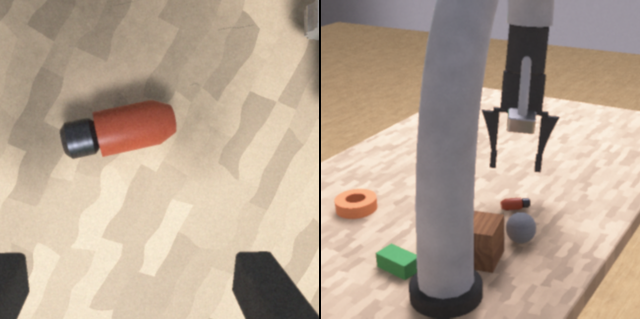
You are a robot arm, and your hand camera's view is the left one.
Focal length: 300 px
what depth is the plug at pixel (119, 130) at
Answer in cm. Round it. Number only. 11
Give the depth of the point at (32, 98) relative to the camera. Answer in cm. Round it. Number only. 12
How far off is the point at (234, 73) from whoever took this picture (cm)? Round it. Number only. 14
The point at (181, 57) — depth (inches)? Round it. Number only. 5
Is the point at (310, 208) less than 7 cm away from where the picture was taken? nope
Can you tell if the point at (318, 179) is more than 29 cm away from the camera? nope
